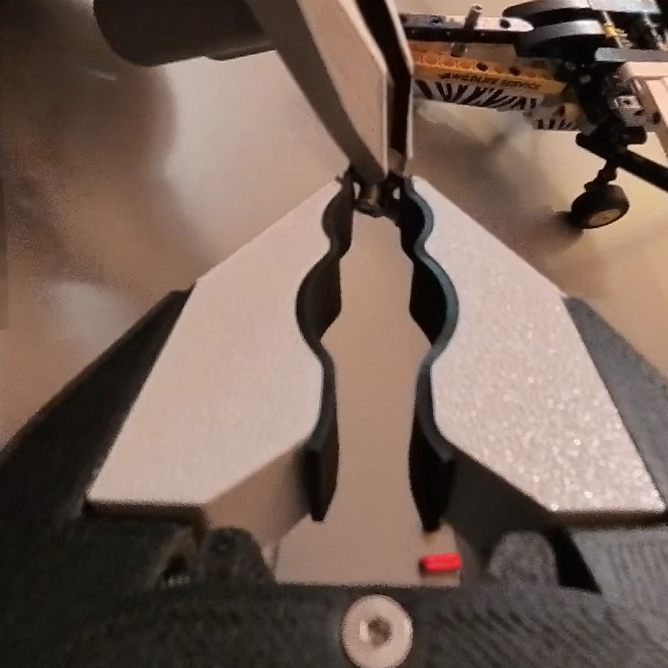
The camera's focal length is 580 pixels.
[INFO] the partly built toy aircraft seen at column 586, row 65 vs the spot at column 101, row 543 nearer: The spot at column 101, row 543
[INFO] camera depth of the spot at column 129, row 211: 16.5 centimeters
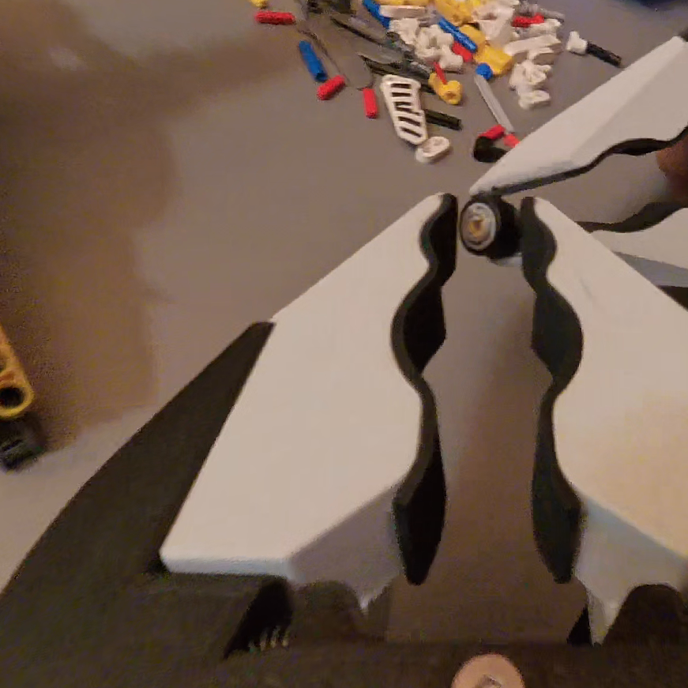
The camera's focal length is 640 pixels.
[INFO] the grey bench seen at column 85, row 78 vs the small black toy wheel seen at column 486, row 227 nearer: The small black toy wheel
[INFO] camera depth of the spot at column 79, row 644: 6.8 centimeters
